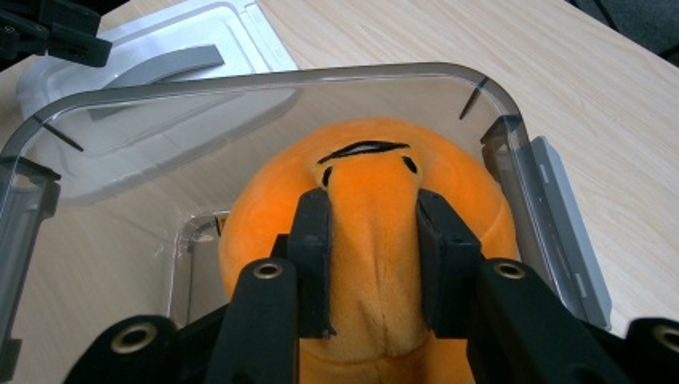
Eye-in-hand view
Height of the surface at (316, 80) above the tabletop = 5.0 in
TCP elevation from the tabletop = 6.1 in
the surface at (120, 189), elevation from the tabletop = 2.7 in
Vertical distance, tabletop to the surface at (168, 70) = 0.8 in
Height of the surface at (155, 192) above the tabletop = 1.9 in
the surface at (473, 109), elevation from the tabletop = 4.7 in
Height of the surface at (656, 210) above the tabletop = 0.0 in
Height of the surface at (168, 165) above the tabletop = 2.7 in
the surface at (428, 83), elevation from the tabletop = 4.9 in
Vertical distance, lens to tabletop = 10.4 in
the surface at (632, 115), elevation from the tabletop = 0.0 in
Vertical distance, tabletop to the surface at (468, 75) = 5.1 in
